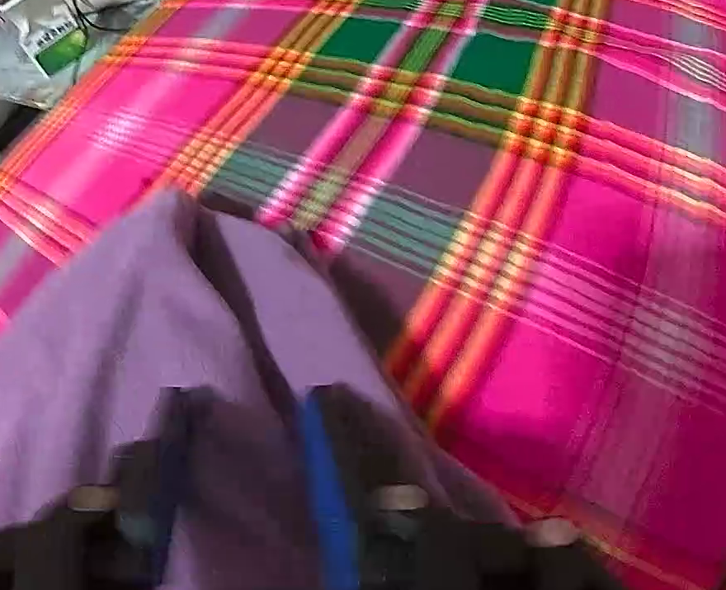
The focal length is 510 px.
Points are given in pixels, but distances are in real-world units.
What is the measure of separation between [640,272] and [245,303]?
13.0 cm

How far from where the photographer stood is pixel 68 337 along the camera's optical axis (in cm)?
14.8

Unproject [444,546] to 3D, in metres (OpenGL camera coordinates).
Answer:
(0.014, -0.038, -0.071)

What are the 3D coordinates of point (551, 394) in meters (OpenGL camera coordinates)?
(0.057, -0.029, -0.142)

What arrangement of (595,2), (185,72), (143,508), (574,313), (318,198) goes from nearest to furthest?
(143,508) < (574,313) < (318,198) < (595,2) < (185,72)

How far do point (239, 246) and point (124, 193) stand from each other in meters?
0.105

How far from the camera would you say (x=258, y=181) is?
20.7cm

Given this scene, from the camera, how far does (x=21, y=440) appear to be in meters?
0.132

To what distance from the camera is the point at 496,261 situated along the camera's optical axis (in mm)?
166

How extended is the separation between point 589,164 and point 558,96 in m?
0.040

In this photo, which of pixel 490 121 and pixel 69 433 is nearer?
pixel 69 433

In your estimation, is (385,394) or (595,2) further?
(595,2)

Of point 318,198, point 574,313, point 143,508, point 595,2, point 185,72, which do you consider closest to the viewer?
point 143,508

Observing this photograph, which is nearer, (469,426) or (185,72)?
(469,426)

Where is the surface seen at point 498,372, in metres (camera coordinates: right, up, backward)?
(0.041, -0.023, -0.148)

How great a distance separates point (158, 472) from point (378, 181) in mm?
142

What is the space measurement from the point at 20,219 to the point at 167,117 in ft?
0.339

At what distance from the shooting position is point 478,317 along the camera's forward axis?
0.158 metres

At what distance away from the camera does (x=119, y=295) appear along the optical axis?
14.9 cm

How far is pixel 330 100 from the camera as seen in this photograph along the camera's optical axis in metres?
0.224

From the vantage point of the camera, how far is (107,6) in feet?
2.126

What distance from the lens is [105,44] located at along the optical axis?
1.944ft

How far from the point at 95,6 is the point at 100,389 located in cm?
78.7
